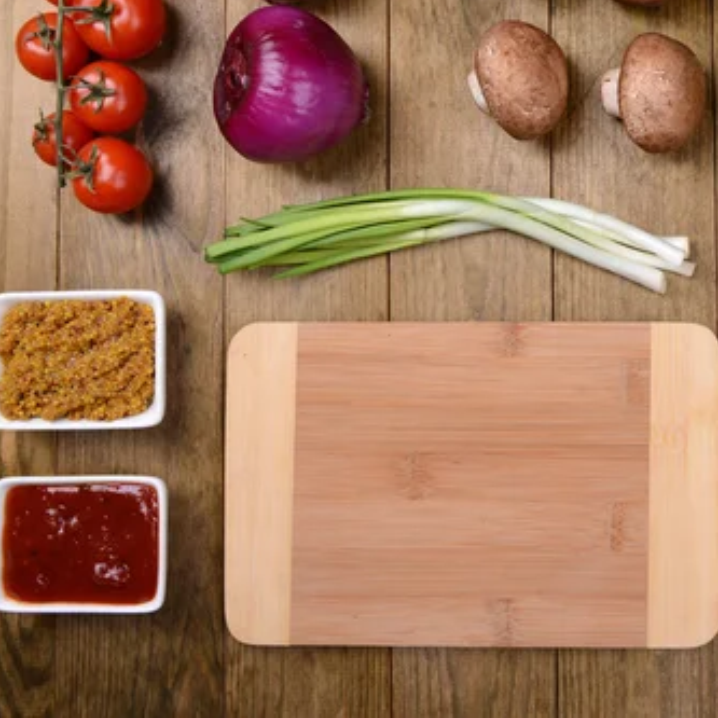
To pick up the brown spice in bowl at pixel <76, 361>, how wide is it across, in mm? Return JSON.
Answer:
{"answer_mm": 76}
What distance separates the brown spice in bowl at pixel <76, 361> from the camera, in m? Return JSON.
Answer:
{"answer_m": 0.795}
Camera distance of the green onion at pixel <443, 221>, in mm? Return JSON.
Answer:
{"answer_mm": 819}
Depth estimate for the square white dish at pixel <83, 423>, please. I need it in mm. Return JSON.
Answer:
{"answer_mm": 790}
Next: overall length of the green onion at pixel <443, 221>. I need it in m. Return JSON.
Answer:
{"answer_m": 0.250}
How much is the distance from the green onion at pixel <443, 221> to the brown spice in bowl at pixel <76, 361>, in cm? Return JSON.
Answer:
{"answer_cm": 20.2}
